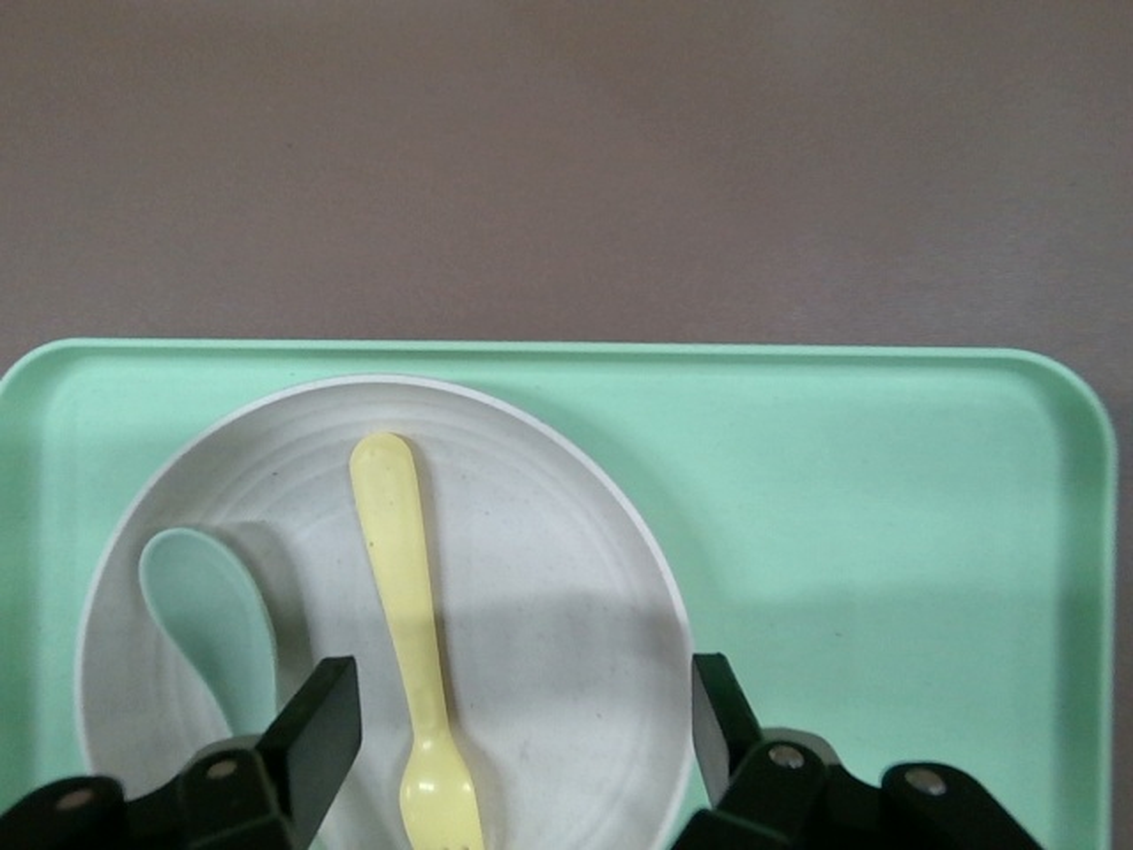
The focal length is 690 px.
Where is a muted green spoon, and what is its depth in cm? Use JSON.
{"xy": [209, 620], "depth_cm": 22.9}
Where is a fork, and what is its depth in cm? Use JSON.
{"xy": [411, 620], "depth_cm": 23.1}
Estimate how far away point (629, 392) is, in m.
0.234
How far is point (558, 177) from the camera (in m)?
0.239
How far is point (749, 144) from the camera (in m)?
0.235
